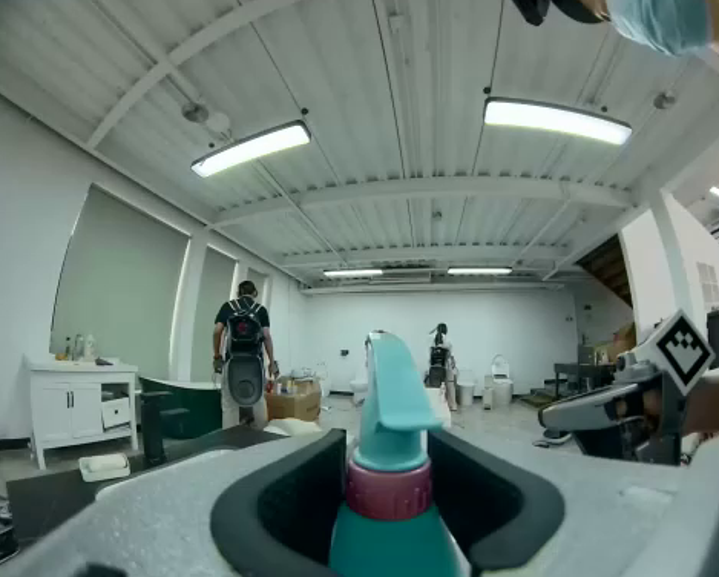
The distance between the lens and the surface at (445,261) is 4.59m.
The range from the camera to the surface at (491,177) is 2.23m.
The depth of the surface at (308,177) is 2.57m.
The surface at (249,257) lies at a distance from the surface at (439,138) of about 3.74m.
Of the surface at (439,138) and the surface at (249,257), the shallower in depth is the surface at (439,138).
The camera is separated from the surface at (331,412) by 3.76m.
